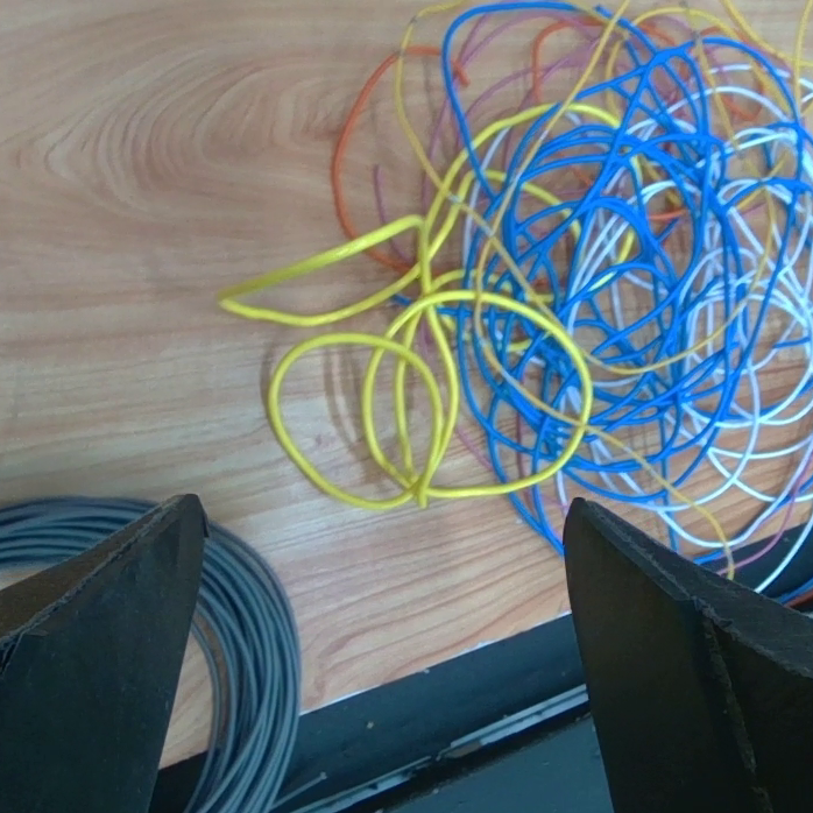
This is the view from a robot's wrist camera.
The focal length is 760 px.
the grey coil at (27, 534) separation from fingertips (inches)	3.7
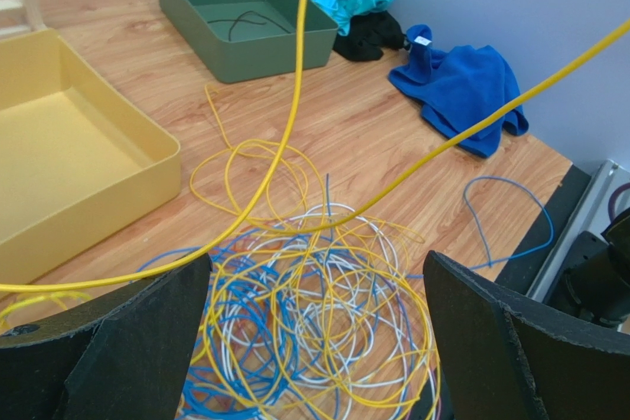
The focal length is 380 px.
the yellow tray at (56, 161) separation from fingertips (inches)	12.9
